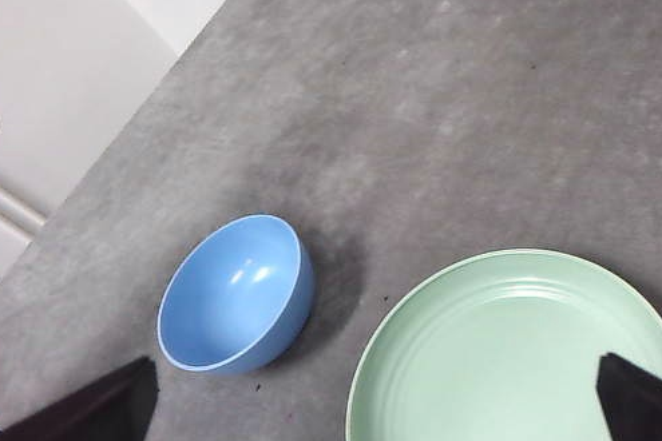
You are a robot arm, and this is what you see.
Determine if the end effector, advanced 20 centimeters along its pointing direction, would still be short of the blue bowl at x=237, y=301. True or false?
Answer:
true
Is the blue bowl right of the gripper or left of it? Tell me briefly.
Answer:
For the blue bowl, it's left.
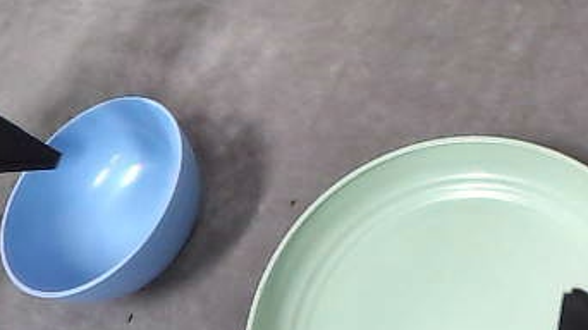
Determine if the end effector, advanced 49 centimeters along its pointing direction, would still be short of the blue bowl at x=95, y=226. True or false?
Answer:
false
Is the blue bowl right of the gripper or left of it? Tell me briefly.
Answer:
For the blue bowl, it's left.
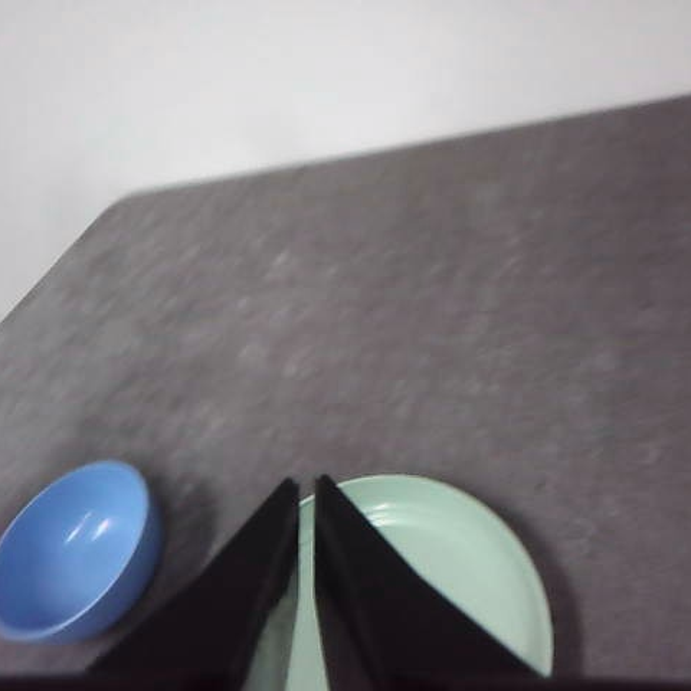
Determine if the end effector, advanced 40 centimeters along its pointing direction, would still be short of the green plate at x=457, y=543. True or false?
Answer:
false
Is the green plate right of the gripper or left of it? Tell me briefly.
Answer:
For the green plate, it's right.
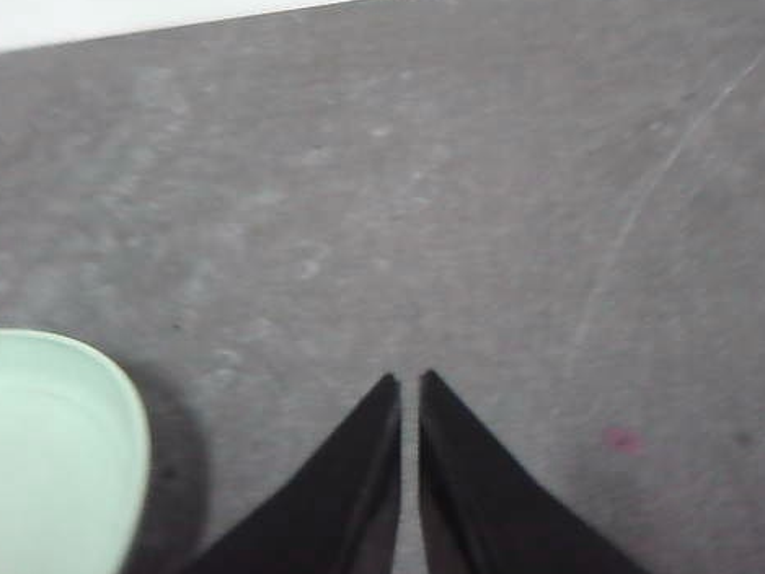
Determine if the end effector, advanced 9.6 centimeters along its pointing direction, would still be short of the green plate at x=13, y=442. True or false?
Answer:
true
Is the green plate right of the gripper or left of it? Tell me briefly.
Answer:
For the green plate, it's left.
